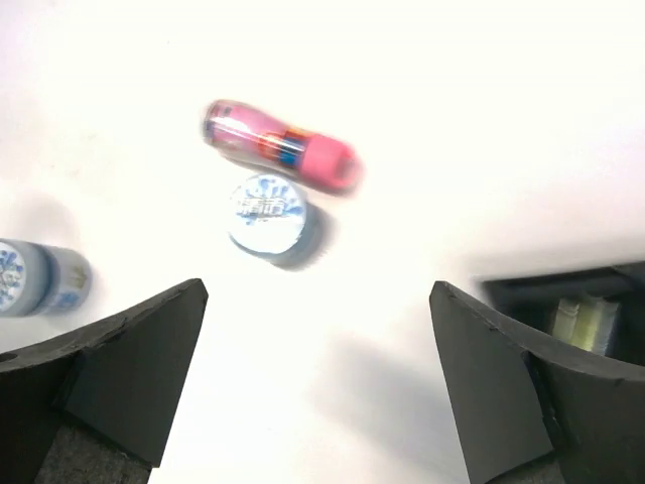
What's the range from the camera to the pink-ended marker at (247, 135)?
About 33.1 cm
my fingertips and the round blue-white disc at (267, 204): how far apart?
About 15.6 cm
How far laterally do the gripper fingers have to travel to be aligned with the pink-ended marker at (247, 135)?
Left 6.6 cm
